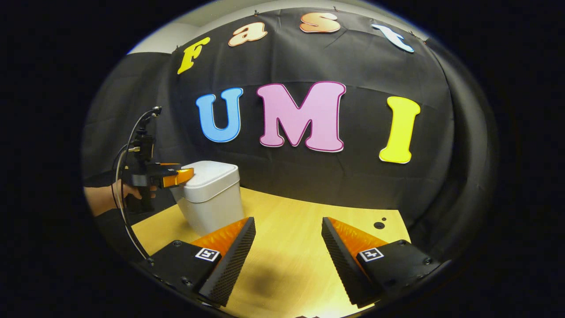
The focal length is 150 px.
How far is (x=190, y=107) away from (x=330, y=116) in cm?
78.1

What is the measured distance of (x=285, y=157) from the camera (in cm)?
60.7

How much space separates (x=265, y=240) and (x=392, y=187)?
0.598m

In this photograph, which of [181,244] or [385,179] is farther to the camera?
[385,179]

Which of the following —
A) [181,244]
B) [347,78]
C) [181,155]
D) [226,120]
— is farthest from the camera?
[181,155]

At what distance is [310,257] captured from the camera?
36.4 centimetres

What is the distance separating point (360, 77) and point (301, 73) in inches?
9.00

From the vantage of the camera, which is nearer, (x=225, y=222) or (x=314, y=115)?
(x=225, y=222)

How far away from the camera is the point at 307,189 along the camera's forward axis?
25.93 inches

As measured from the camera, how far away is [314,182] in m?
0.624

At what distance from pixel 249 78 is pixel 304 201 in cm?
72.4

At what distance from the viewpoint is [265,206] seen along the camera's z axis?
2.173ft

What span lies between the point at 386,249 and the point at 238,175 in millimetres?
442

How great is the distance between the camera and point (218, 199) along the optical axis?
0.364 meters

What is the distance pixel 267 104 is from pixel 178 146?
74.5 cm

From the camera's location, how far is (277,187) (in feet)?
2.364

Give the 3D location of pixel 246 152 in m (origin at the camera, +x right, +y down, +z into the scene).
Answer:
(-0.184, -0.059, 0.664)

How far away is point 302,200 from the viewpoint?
27.97 inches

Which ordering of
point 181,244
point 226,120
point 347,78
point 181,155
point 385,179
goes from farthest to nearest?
point 181,155
point 226,120
point 385,179
point 347,78
point 181,244

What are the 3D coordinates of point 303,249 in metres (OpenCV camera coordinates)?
(0.063, 0.339, 0.401)

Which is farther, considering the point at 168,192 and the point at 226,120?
the point at 168,192

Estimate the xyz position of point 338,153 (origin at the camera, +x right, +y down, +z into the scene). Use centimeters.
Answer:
(20.9, -4.6, 51.8)

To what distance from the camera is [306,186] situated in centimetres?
65.2
